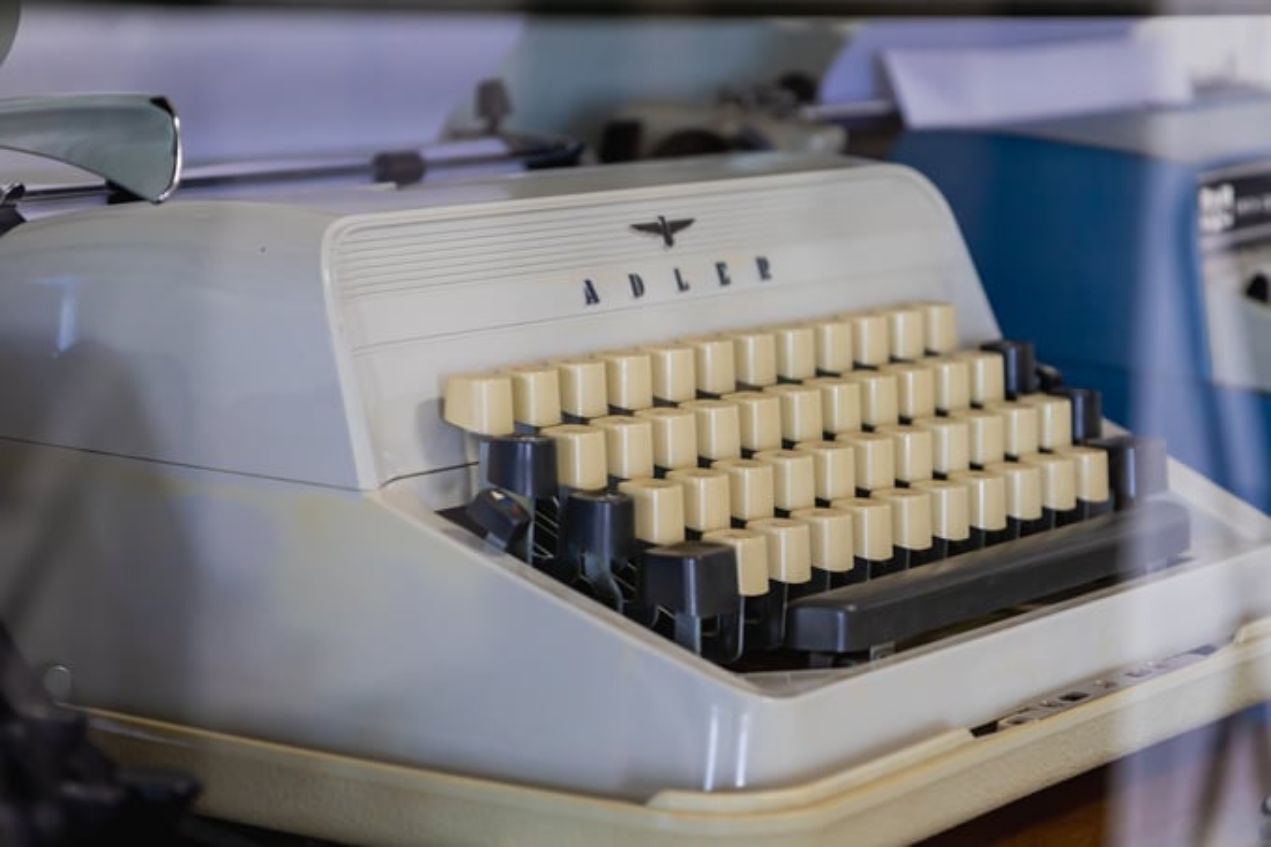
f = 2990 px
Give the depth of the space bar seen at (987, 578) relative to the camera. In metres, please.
Approx. 1.06 metres.
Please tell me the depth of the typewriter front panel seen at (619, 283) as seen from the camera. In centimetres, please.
Approx. 112 centimetres.
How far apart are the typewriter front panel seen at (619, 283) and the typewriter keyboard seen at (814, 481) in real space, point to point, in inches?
Approx. 4 inches.
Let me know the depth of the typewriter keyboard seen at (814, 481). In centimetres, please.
Approx. 108 centimetres.
